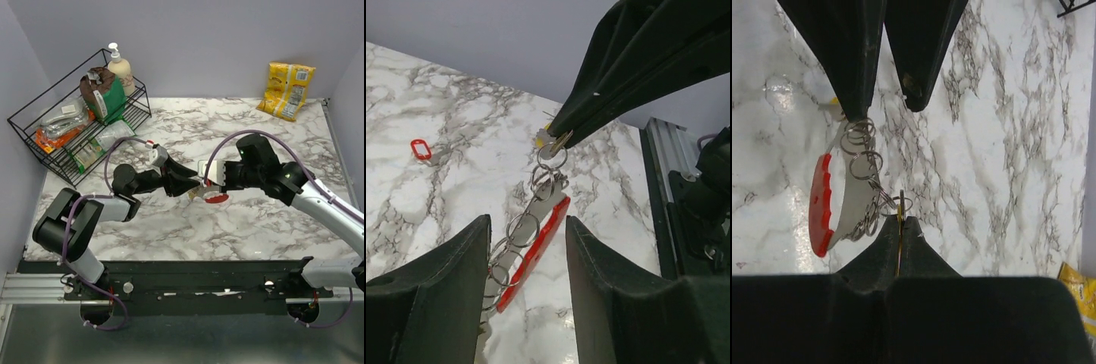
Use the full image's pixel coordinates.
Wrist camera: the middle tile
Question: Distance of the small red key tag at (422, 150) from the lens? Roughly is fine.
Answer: 18 in

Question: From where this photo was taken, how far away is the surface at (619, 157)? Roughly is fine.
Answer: 23 in

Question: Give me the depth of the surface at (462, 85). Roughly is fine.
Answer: 25 in

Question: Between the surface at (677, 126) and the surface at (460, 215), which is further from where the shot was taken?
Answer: the surface at (677, 126)

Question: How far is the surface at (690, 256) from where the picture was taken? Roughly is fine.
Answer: 17 in

